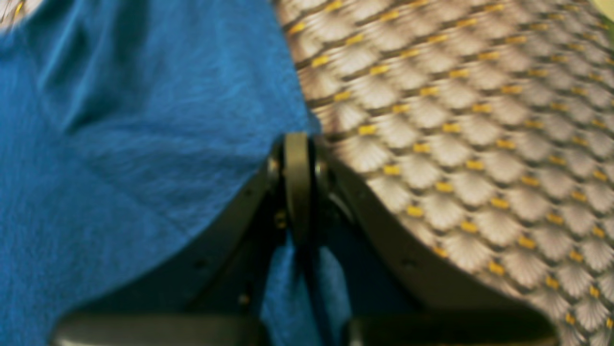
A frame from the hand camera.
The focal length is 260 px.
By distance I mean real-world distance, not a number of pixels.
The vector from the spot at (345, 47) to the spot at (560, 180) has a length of 6.5 in.
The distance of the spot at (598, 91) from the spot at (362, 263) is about 9.7 in.
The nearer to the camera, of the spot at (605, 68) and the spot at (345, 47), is the spot at (345, 47).
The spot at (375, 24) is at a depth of 6.8 in.
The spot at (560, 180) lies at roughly 6.7 in from the camera.
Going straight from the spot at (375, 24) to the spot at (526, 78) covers 4.5 in.
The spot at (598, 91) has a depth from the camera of 7.4 in.
